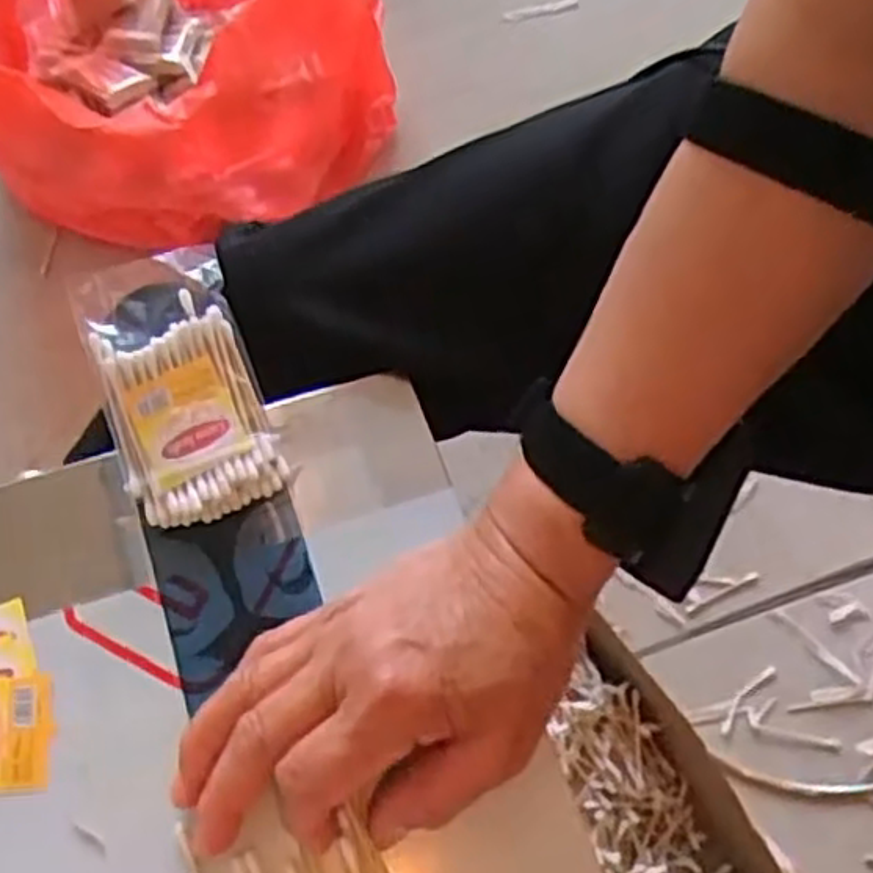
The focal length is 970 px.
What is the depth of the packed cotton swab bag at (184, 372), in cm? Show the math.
Edges: (133, 262), (222, 519)
Actual size ≈ 11.4 cm
Apparent size = sqrt((222 - 133)^2 + (519 - 262)^2) = 272 px
Distance from the camera = focal length * actual size / apparent size = 970 * 11.4 / 272 = 40.7 cm
